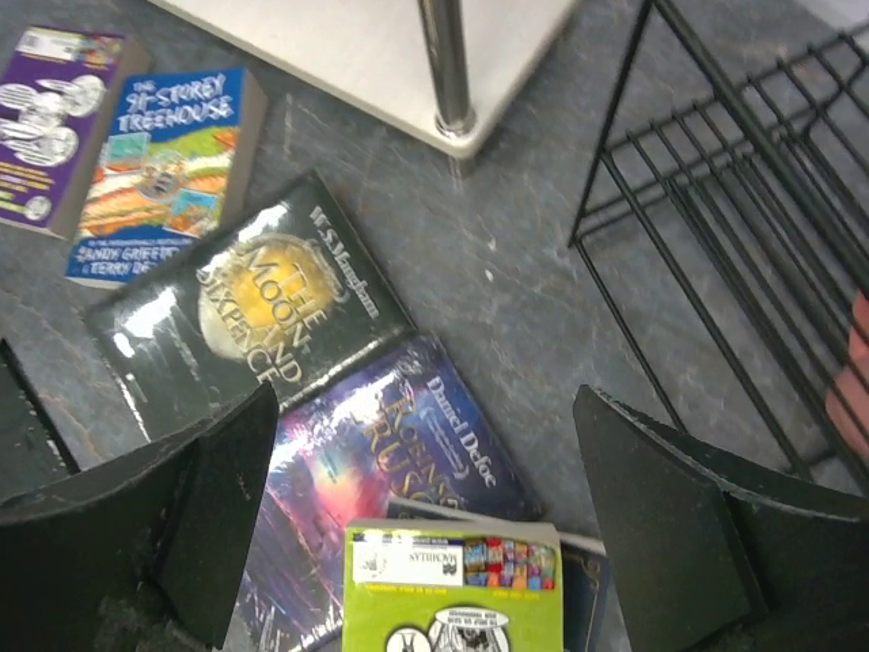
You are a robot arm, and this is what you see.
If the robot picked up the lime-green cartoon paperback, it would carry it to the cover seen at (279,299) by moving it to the left in the frame.
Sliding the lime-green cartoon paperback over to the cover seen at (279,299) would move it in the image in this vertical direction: up.
